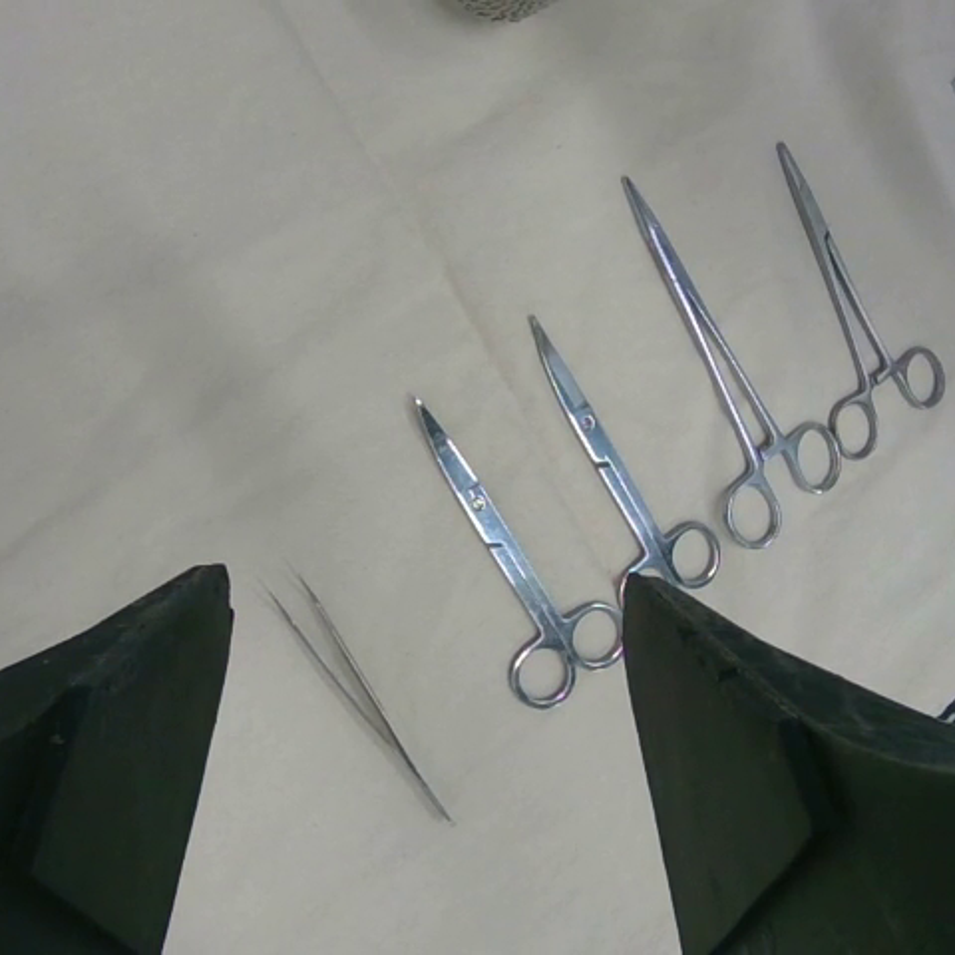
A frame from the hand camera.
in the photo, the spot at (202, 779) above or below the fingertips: below
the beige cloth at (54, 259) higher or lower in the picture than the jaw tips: higher
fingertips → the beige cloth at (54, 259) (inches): 7.5
